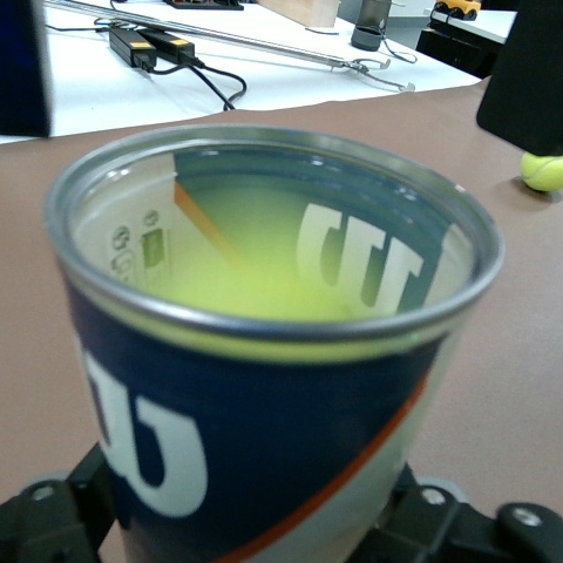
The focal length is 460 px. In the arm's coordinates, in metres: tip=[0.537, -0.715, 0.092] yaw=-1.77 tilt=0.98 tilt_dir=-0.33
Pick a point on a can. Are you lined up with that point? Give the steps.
Can: at (266, 375)
Where the gripper would land if lowered vertically: (228, 557)
Offset right in the picture ≈ -0.009 m (measured in the arm's xy plane; from this camera angle, the point appears right of the landing spot)
Offset up in the picture ≈ -0.042 m (measured in the arm's xy plane; from this camera angle, the point appears above the landing spot)
Picture right, in the arm's axes = (cos(yaw), sin(yaw)) = (cos(-1.77), sin(-1.77)) = (-0.198, -0.980)
Picture up, in the arm's axes = (-sin(yaw), cos(yaw)) = (0.980, -0.198)
Move = offset right × picture right + offset up × picture up = -0.009 × (-0.198, -0.980) + (-0.042) × (0.980, -0.198) = (-0.039, 0.017) m
New position = tip + move = (0.537, -0.715) + (-0.039, 0.017) = (0.498, -0.698) m
Length of the move = √((-0.039)² + 0.017²) = 0.043 m
Lined up (within 0.02 m)? 0.043 ≥ 0.02, so no
